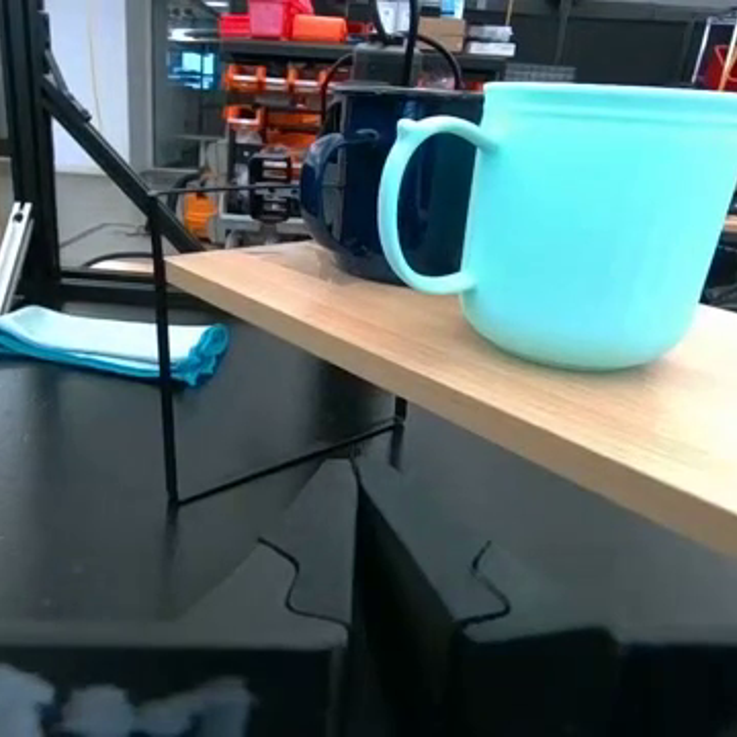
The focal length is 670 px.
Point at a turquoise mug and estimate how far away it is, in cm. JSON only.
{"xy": [607, 164], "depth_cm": 19.4}
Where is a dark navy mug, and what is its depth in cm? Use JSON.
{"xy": [338, 203], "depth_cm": 30.9}
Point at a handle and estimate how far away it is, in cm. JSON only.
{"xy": [416, 132], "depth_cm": 21.1}
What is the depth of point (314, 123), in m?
2.214
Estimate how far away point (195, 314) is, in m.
0.722
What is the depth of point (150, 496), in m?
0.398
